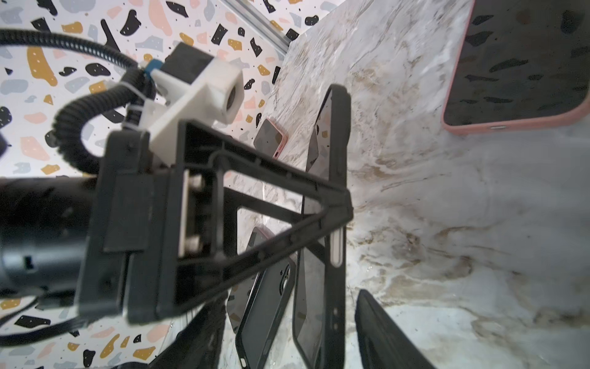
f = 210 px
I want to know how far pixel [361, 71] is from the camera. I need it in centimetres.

29.5 centimetres

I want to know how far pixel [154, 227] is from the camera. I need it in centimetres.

6.7 centimetres

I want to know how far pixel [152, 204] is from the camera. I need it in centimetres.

7.0 centimetres

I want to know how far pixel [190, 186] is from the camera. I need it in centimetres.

7.5 centimetres

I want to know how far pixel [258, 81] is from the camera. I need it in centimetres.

64.4 centimetres

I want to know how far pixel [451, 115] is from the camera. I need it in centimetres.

16.7 centimetres

